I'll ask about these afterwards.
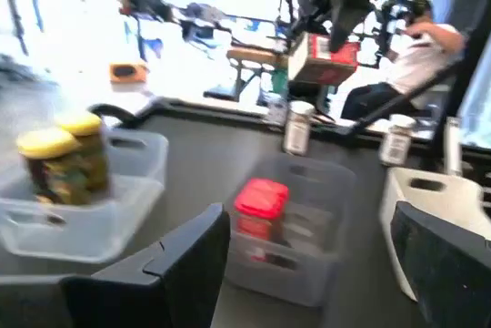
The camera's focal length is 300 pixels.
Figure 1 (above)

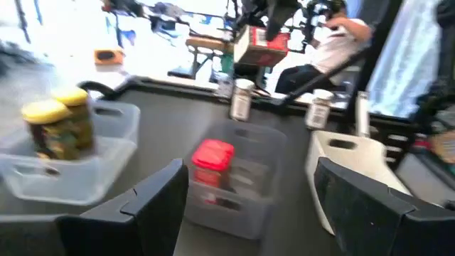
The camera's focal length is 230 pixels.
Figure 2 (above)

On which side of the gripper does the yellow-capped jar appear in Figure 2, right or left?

Left

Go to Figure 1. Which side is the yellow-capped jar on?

Left

